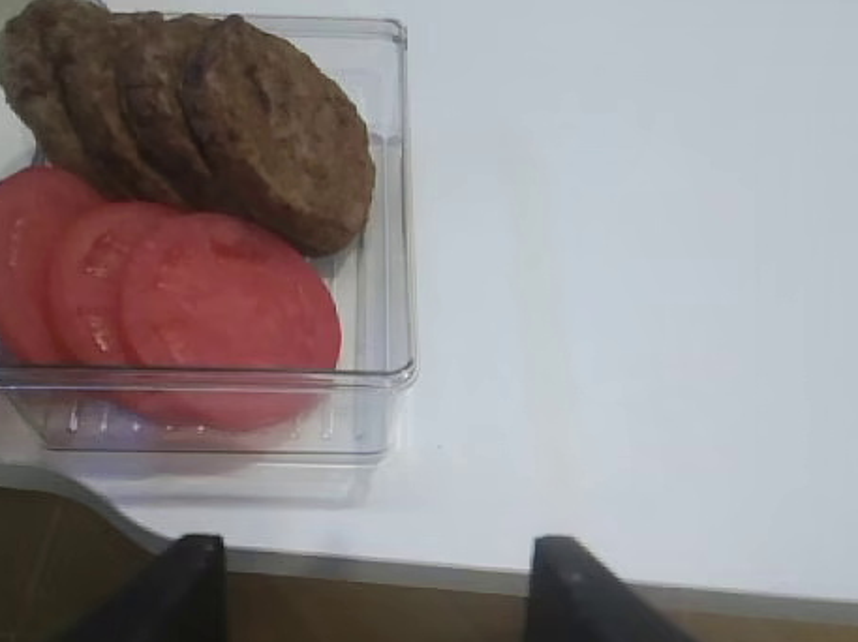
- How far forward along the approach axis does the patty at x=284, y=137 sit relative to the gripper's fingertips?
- 26 cm
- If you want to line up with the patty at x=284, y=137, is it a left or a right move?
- left
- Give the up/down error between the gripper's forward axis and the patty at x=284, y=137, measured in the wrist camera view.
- 4 cm up
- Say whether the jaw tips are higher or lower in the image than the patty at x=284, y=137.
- lower
